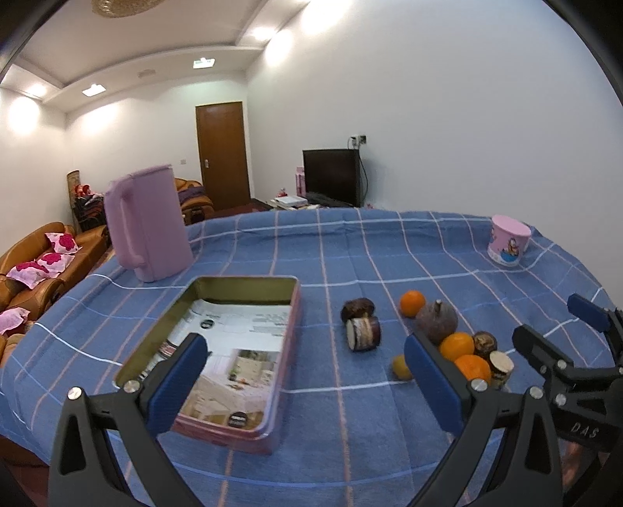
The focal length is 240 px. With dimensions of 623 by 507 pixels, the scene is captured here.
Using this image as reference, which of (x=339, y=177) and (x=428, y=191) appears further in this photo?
(x=339, y=177)

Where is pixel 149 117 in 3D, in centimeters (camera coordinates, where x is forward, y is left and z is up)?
(283.7, 266.8, 255.7)

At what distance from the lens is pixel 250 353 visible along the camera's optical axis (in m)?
0.241

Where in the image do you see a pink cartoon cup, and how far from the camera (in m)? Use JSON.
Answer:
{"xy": [508, 240], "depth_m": 0.347}

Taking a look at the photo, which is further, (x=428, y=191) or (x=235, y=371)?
(x=428, y=191)

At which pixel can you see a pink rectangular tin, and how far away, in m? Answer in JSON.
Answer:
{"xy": [290, 335], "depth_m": 0.214}

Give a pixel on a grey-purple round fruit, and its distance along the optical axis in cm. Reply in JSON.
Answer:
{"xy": [437, 322], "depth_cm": 21.4}

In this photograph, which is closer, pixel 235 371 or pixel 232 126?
pixel 235 371

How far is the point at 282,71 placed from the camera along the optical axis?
2.213m

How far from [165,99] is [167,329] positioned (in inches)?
179.19

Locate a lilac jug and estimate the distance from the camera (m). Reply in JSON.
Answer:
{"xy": [148, 226], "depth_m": 0.362}

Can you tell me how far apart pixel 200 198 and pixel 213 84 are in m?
2.337

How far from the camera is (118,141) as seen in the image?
8.835 ft

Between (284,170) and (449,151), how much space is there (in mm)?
2318

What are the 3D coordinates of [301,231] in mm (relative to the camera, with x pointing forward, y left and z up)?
(485, 6, 71)

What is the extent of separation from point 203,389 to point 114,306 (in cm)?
26.6

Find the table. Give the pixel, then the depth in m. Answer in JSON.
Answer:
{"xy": [351, 254], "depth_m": 0.446}

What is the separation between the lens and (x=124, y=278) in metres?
0.395

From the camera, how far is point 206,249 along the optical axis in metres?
0.497

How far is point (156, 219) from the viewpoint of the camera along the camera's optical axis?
0.372 metres

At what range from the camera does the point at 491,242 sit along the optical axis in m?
0.402

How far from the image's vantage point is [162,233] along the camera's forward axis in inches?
15.34
